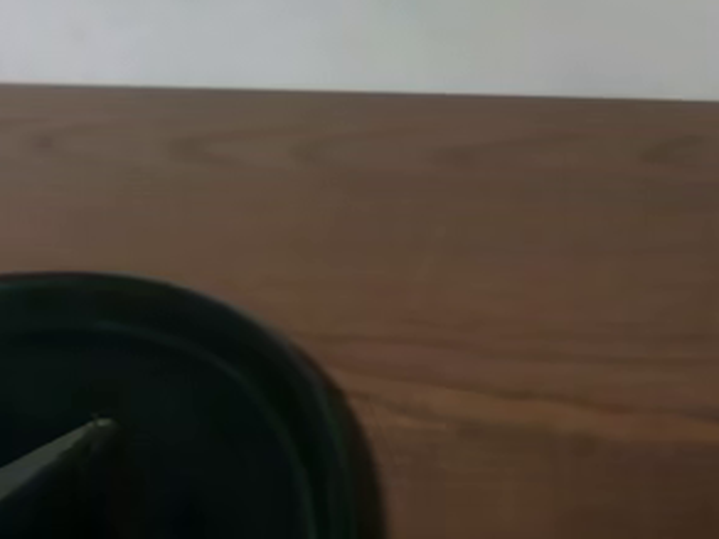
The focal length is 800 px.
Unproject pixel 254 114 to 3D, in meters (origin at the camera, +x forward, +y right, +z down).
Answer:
(0.618, -0.076, -0.117)

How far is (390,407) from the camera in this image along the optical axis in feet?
1.139

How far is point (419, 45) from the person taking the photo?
0.596 m

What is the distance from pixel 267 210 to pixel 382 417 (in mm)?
193

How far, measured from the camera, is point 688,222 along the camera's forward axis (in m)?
0.427

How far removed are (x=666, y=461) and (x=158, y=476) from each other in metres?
0.194

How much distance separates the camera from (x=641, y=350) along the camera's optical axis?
35.0 cm

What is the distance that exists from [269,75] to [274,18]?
48 millimetres

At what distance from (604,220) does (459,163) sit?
0.114 m

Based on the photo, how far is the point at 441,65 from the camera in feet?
1.967

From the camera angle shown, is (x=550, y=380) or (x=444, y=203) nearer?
(x=550, y=380)

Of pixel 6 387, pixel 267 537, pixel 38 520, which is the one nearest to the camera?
pixel 38 520

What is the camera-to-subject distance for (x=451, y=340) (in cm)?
37.7

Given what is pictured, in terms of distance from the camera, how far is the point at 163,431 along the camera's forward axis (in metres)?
0.350

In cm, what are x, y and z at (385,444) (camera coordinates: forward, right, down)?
(33.1, 1.2, 6.9)

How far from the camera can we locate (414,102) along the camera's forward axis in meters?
0.603

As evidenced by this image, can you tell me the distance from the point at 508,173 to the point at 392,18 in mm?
172

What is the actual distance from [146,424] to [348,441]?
0.297ft

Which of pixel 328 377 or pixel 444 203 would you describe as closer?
pixel 328 377

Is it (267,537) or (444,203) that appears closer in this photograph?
(267,537)

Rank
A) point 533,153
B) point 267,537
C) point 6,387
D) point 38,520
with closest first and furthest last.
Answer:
point 38,520 → point 267,537 → point 6,387 → point 533,153

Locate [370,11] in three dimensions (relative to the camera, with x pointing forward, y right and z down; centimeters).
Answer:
(59.3, 0.9, -19.3)

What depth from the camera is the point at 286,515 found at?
11.92 inches
